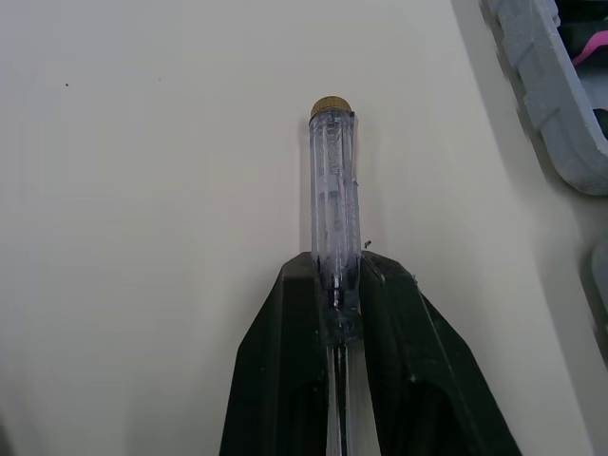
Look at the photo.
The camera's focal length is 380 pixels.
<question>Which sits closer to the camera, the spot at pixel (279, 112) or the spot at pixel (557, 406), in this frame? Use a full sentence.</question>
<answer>Of the spot at pixel (279, 112) and the spot at pixel (557, 406), the camera is closer to the spot at pixel (557, 406).</answer>
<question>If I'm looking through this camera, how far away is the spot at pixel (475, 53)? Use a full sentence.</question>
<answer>In camera coordinates, the spot at pixel (475, 53) has a depth of 13.3 centimetres.</answer>
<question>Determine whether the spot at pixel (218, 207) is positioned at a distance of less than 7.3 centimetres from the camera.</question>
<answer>No.</answer>
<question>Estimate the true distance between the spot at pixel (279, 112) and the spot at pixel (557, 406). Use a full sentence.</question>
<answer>The straight-line distance between the spot at pixel (279, 112) and the spot at pixel (557, 406) is 11.1 centimetres.</answer>
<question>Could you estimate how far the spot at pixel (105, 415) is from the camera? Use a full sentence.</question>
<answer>From the lens, the spot at pixel (105, 415) is about 8.6 centimetres away.</answer>
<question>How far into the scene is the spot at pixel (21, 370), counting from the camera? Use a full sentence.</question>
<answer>As far as I can tell, the spot at pixel (21, 370) is 8.8 centimetres from the camera.</answer>
